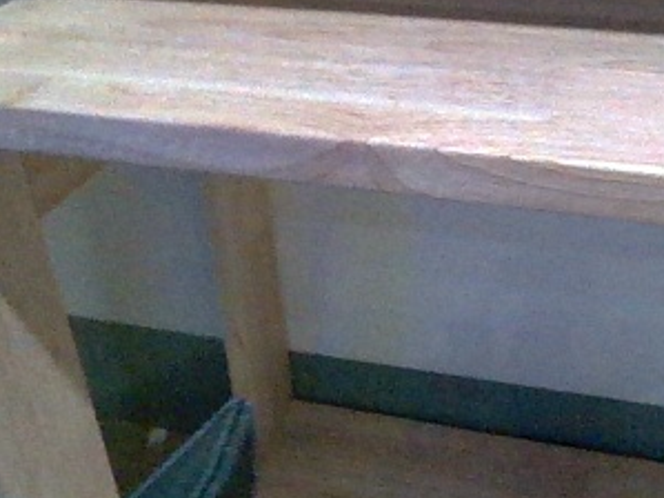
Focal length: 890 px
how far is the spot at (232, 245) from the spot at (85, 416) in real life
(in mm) ~211 mm
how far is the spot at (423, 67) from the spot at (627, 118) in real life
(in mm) ~76 mm
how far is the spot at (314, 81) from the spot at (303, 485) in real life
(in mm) ~462 mm
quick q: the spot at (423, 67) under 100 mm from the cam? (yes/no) no
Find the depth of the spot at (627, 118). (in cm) ~25.9 cm
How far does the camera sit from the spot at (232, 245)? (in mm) ~649 mm
